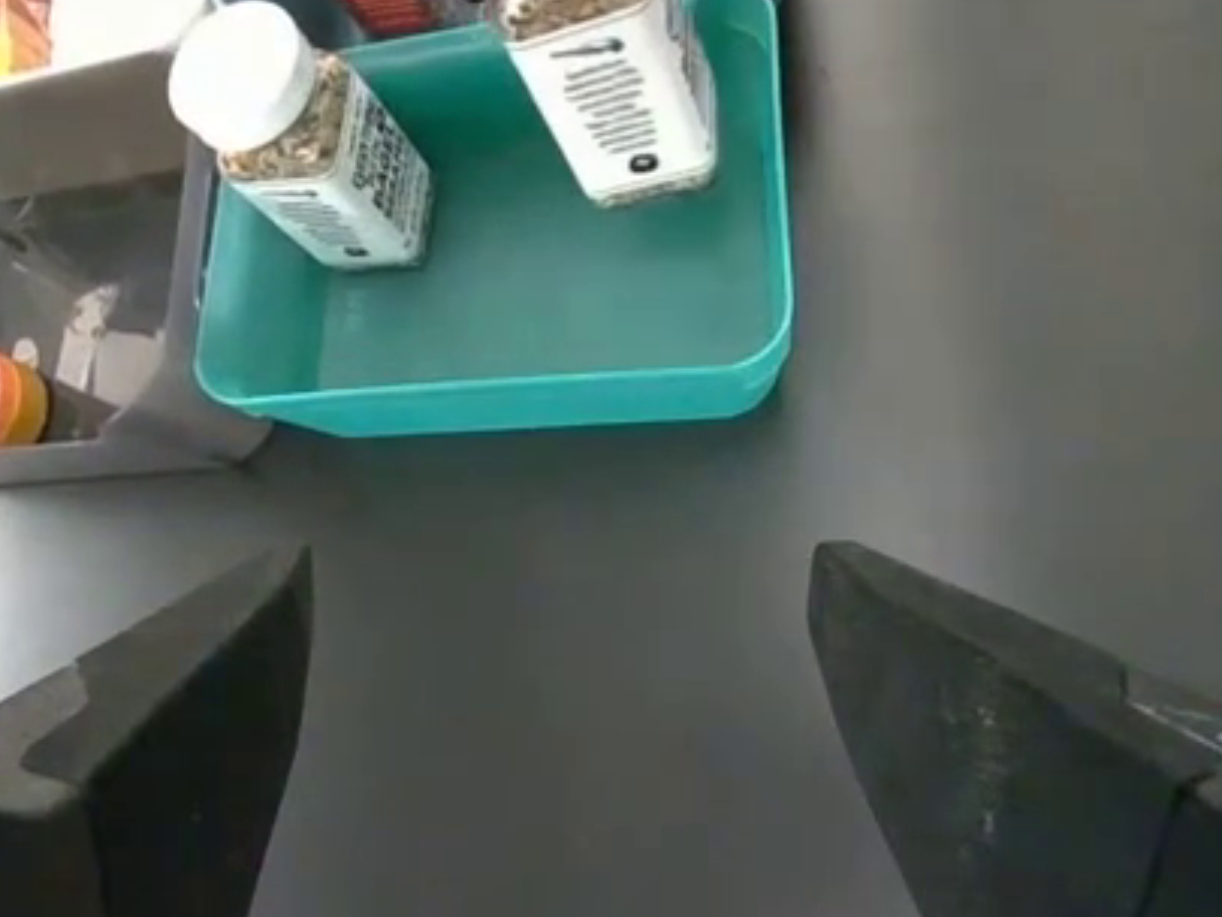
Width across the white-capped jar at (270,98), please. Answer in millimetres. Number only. 52
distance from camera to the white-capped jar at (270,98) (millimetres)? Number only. 284
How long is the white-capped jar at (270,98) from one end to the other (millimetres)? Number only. 111
